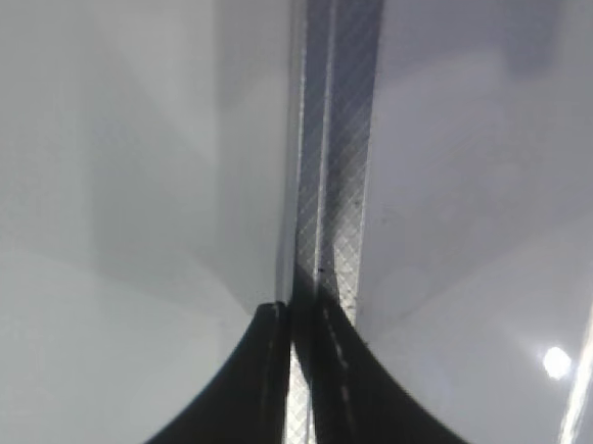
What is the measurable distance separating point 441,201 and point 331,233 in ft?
0.10

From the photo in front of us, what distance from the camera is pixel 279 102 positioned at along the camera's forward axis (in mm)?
116

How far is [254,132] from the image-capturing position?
0.12m

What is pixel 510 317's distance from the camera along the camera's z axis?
0.14 m

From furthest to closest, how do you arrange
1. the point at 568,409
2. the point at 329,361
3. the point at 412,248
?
the point at 568,409 > the point at 412,248 > the point at 329,361

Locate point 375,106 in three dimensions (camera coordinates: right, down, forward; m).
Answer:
(0.018, -0.027, 0.117)

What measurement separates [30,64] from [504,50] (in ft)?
0.34

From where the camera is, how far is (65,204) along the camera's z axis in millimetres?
118

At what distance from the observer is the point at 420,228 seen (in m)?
0.13

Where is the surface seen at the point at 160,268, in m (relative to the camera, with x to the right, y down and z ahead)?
(-0.034, 0.012, 0.127)

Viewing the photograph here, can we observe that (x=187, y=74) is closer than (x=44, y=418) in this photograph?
Yes

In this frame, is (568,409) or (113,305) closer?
(113,305)

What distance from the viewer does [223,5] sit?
0.11 m

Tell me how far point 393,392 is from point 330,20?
0.08 m

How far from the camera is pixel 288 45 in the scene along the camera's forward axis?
0.366ft

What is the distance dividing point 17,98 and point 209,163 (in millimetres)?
43

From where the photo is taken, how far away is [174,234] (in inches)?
4.90

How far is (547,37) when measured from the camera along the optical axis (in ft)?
0.38

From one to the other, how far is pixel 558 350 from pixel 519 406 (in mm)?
21

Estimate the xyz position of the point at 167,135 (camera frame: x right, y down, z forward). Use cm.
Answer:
(-3.0, -2.0, 11.6)

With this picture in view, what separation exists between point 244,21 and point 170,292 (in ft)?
0.23

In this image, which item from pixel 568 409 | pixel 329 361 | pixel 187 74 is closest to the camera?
pixel 329 361
